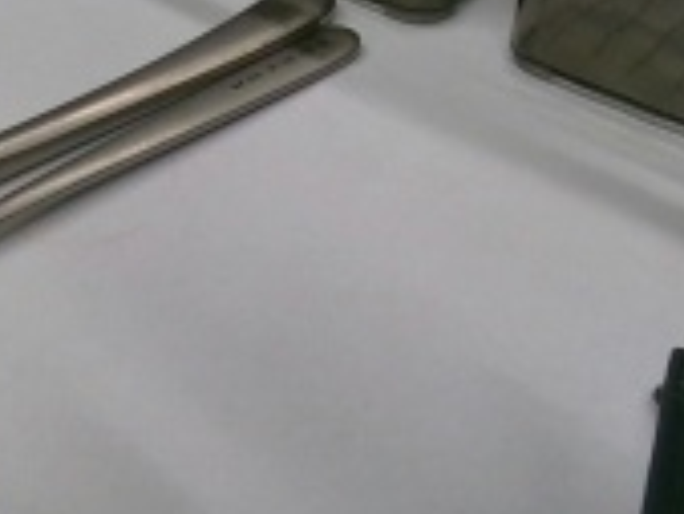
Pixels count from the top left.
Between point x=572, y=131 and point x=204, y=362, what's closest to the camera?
point x=204, y=362
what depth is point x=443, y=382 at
16 centimetres
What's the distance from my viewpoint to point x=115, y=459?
14 centimetres
